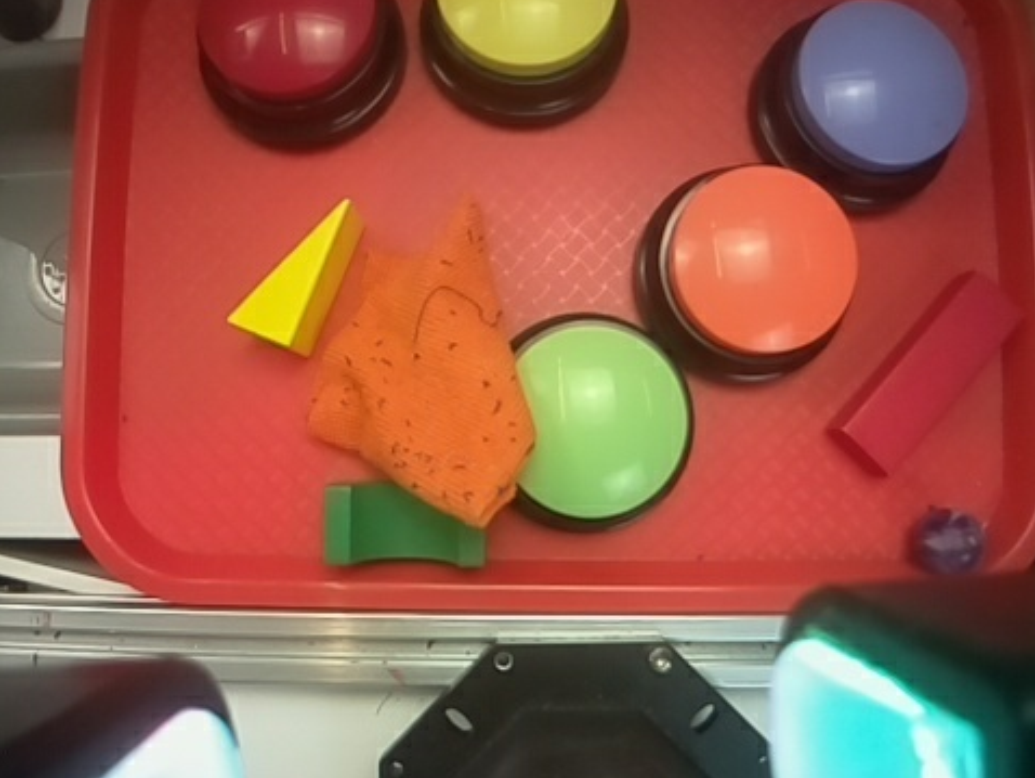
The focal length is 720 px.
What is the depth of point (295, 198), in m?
0.294
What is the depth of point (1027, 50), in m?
0.299
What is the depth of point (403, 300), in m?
0.269
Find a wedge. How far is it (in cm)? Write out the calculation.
Pixel: (297, 278)
Edge pixels: (268, 340), (322, 220)
Apparent span = √((322 - 268)² + (340 - 220)²) = 132 px
Real span ≈ 5.0 cm
Distance = focal length · real span / apparent span = 720 · 5.0 / 132 = 27.3 cm
